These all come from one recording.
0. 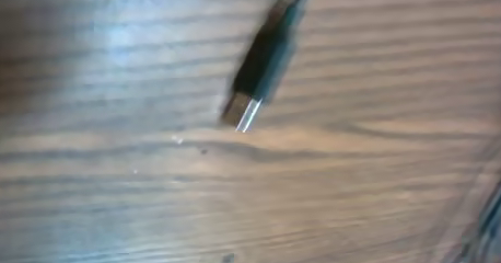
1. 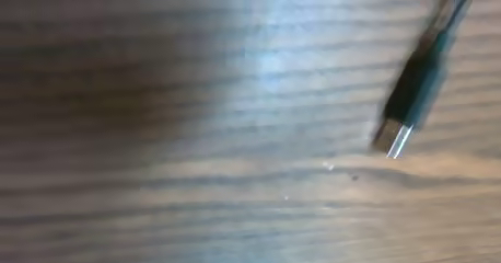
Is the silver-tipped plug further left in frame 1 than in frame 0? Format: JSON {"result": "no"}
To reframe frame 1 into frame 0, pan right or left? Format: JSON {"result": "right"}
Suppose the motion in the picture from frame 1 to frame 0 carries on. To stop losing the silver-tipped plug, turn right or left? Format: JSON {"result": "left"}
